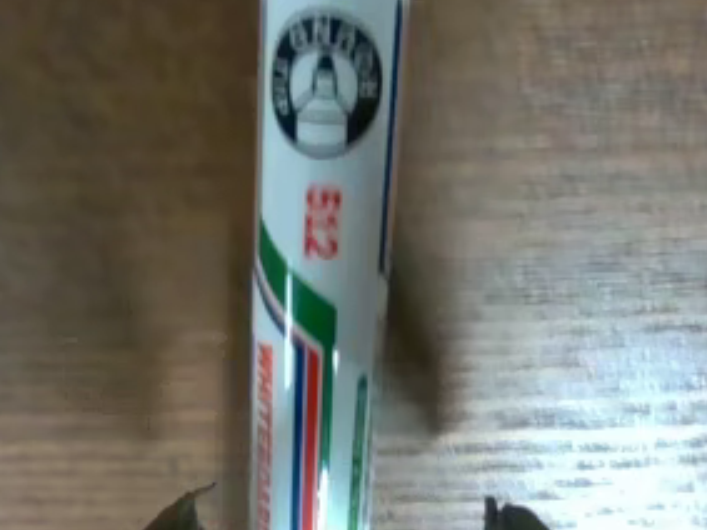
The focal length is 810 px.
What distance is the point at <443, 348> from the camera at (mm)?
That's 106 millimeters.
Out of the point at <278, 16> and the point at <13, 391>, which one is the farther away?
The point at <13, 391> is further.
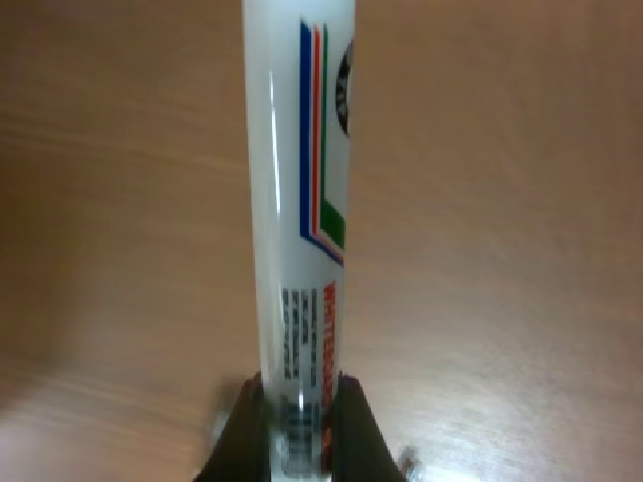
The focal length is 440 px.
What distance is the point at <497, 455> from the camera at (mm)?
That's 272 millimeters.
Out of the point at <375, 454> and the point at <516, 189>, which one is the farther away?
The point at <516, 189> is further.
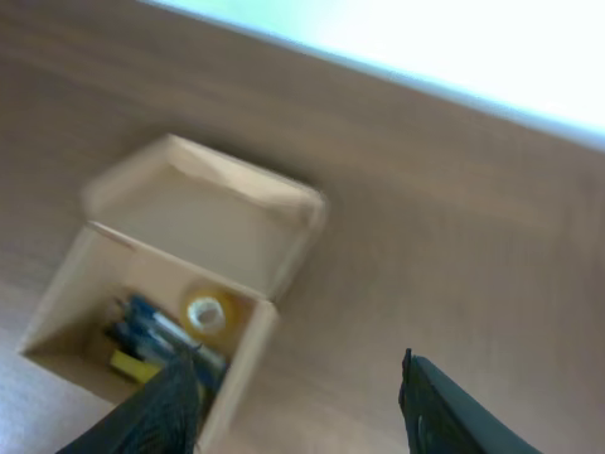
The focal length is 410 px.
What distance is the point at <29, 66> from the camera at (mm)?
That's 566 millimeters.
Out of the point at <120, 215> and the point at <158, 51>, which one is the farther away?
The point at <158, 51> is further.
